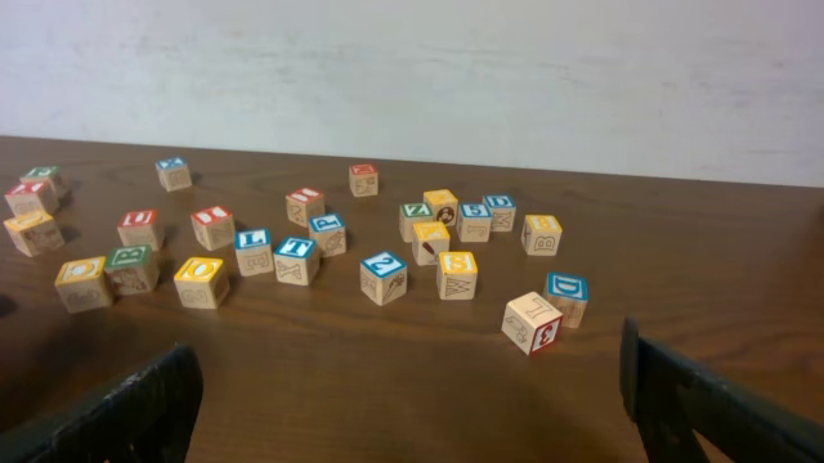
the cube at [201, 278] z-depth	32.5 cm
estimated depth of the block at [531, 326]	29.3 cm
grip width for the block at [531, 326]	4.4 cm
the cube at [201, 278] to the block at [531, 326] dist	25.2 cm
